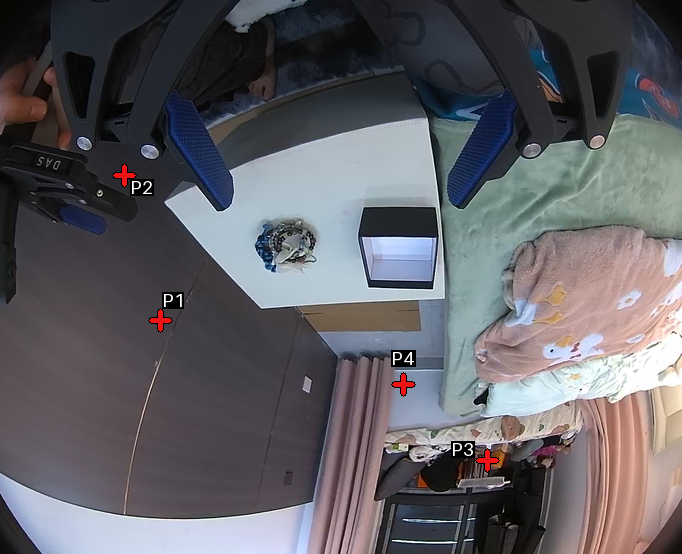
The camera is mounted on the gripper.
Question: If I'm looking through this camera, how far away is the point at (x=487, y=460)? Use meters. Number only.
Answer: 1.351

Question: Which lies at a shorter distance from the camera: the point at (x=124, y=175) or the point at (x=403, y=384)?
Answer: point at (x=124, y=175)

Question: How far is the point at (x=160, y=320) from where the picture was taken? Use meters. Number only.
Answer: 0.710

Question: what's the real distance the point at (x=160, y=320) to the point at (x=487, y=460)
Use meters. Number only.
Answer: 2.073

